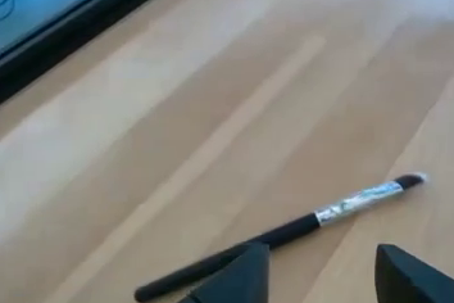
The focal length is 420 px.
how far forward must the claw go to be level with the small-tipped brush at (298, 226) Close to 0.066 meters.
